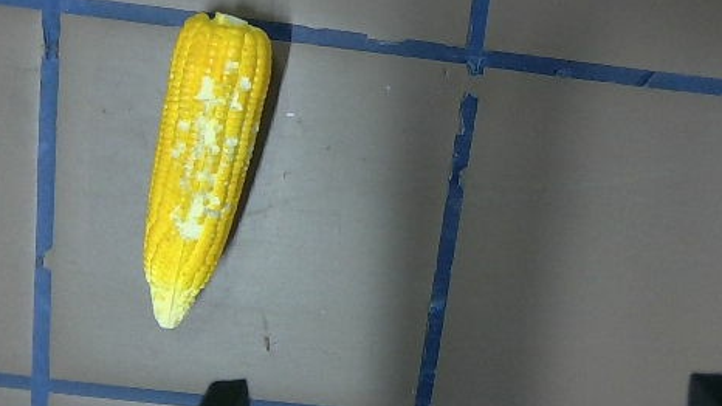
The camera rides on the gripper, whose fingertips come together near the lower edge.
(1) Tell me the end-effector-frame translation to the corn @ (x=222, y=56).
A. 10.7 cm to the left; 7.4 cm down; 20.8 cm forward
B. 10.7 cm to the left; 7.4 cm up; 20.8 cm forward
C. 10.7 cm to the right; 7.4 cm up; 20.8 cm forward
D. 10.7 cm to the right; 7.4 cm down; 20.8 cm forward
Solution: B. 10.7 cm to the left; 7.4 cm up; 20.8 cm forward
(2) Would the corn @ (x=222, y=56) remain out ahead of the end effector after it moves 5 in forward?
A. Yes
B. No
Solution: A. Yes
